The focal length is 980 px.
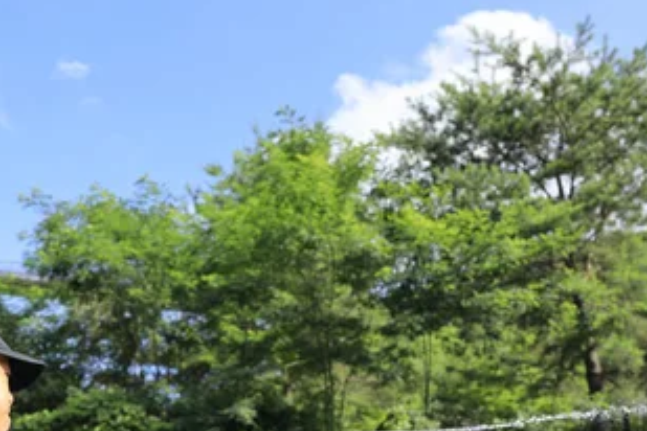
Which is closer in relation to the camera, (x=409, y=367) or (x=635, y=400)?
(x=409, y=367)

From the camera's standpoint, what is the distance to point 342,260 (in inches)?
615

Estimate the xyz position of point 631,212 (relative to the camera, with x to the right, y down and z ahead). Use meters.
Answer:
(7.11, -0.07, 22.80)

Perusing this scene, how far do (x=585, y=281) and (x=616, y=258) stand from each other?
170cm

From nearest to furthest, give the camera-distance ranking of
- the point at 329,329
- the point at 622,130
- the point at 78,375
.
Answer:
the point at 329,329, the point at 78,375, the point at 622,130

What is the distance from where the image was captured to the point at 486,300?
15469mm

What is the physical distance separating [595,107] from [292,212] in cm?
975

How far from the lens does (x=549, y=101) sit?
2305cm

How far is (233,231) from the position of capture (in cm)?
1741

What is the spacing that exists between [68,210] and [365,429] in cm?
822

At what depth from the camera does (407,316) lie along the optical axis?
15.5 metres

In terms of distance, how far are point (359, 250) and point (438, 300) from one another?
1529mm

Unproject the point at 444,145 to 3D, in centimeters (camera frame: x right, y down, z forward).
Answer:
(298, -171, 2430)

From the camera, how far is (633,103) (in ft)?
76.7

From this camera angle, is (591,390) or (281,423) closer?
(281,423)

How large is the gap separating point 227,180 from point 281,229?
5.20 metres

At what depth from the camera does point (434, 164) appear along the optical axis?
24.4m

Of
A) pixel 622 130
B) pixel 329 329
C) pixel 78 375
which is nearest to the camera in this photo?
pixel 329 329

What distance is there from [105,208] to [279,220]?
5.68m

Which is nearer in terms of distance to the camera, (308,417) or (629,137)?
(308,417)

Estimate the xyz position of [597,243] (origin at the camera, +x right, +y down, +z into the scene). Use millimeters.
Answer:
(6152, 640, 22093)

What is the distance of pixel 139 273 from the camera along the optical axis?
737 inches

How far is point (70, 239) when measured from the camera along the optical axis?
759 inches
